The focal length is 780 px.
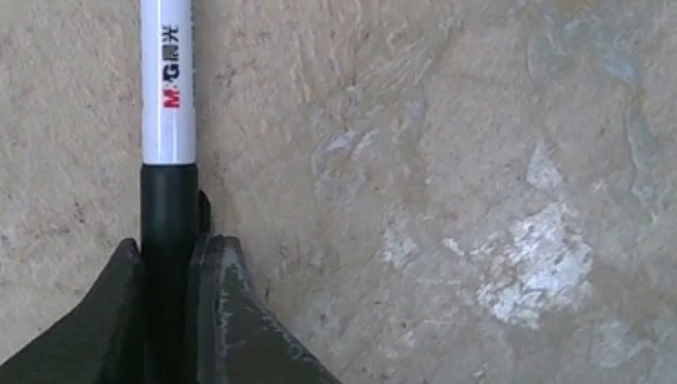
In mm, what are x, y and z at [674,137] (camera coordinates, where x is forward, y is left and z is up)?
(164, -65, 11)

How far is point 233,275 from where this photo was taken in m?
0.121

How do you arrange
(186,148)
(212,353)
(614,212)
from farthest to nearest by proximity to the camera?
(614,212) > (186,148) > (212,353)

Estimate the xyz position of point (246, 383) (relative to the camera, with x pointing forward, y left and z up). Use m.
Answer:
(0.082, 0.010, -0.020)

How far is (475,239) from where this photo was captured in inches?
6.32

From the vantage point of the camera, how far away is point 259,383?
0.083 metres

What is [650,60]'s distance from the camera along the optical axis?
16.2 cm

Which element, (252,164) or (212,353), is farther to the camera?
(252,164)

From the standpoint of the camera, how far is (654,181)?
16.4 centimetres

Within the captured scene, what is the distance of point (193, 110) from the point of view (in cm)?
14.5

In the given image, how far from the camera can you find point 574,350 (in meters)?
0.165

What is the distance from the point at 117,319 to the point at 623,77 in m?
0.111

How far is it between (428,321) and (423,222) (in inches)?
0.77

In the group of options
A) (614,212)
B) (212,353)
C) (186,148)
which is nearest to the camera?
(212,353)

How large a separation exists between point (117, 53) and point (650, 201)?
4.29 inches

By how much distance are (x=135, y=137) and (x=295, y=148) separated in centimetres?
3.2

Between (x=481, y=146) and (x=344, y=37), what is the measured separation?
0.113 feet

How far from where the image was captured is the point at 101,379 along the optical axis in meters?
0.081

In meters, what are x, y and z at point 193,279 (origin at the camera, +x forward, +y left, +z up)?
(0.127, 0.024, -0.014)

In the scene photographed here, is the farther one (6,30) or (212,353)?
(6,30)

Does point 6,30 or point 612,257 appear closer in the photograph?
point 6,30

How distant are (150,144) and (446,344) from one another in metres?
0.070

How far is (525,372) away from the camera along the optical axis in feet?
0.539
